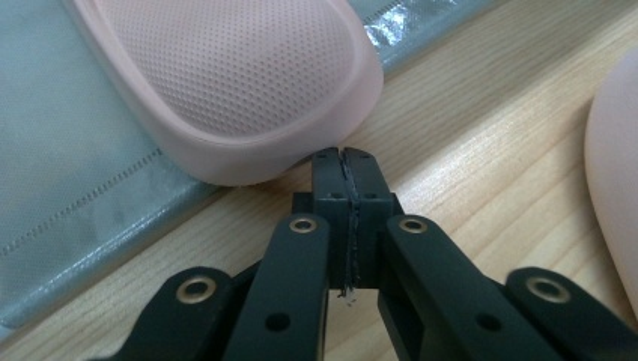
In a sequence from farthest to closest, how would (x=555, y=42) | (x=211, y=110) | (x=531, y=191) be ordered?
1. (x=555, y=42)
2. (x=531, y=191)
3. (x=211, y=110)

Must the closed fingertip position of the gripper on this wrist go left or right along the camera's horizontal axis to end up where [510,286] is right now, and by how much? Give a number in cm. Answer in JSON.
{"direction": "right", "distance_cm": 2.9}

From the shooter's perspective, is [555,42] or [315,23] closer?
[315,23]

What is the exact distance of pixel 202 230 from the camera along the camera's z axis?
12.6cm

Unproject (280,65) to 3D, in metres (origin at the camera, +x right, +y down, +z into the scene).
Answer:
(-0.012, -0.037, 0.105)

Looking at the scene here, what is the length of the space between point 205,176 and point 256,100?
1.33 inches

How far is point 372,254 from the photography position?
81 mm

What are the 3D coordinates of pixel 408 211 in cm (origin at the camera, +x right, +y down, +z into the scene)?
(3.4, 1.2, 12.6)

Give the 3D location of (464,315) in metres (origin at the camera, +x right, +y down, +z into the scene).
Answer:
(0.022, 0.021, 0.050)

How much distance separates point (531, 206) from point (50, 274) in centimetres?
18.2

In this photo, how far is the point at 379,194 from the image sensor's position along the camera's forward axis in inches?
3.24

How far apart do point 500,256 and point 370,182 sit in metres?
0.067

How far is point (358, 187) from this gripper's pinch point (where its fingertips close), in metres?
0.024

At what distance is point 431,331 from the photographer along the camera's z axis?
0.054m

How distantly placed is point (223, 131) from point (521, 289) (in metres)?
0.089

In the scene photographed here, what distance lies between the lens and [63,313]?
118mm

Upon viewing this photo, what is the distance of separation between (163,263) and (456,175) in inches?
4.67

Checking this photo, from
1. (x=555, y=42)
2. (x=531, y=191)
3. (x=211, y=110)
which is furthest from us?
(x=555, y=42)

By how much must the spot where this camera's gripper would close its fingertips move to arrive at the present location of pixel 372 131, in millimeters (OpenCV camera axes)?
(18, -16, 30)

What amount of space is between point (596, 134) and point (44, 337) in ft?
0.712

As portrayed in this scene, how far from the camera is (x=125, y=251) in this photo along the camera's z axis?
12.3 cm

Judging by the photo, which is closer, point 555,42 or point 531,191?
point 531,191

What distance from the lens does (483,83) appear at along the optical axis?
143 millimetres

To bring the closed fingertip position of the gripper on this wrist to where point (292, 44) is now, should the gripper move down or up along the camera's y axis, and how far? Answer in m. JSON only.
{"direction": "up", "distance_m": 0.040}

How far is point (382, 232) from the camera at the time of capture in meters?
0.079

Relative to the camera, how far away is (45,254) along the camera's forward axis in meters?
0.122
